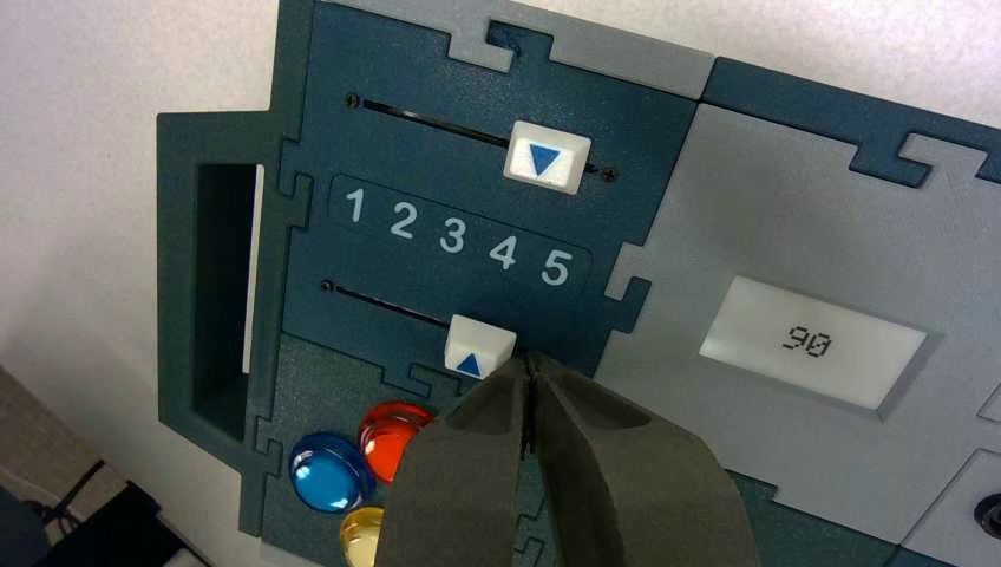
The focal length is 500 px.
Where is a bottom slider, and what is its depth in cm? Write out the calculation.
Location: (481, 345)
Edges: (469, 374), (486, 324)
Size in the image = sqrt((486 - 469)**2 + (374 - 324)**2) = 53 px
Real size ~ 1.5 cm
Distance = focal length * real size / size in the image = 500 * 1.5 / 53 = 14.2 cm
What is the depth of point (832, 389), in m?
0.14
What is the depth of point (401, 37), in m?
0.13
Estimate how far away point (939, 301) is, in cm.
12.2
